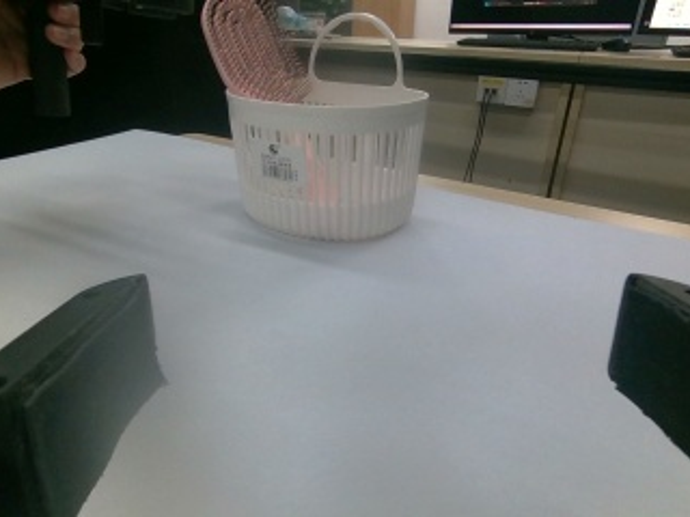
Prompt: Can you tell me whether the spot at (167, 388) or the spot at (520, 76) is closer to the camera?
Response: The spot at (167, 388)

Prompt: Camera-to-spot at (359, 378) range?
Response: 0.226m

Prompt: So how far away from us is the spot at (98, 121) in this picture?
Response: 1.001m

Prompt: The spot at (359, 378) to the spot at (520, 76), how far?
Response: 1.343m

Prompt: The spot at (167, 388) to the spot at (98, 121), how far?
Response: 0.971m

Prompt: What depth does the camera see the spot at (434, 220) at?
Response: 0.395m

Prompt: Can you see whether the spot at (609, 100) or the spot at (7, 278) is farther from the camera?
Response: The spot at (609, 100)

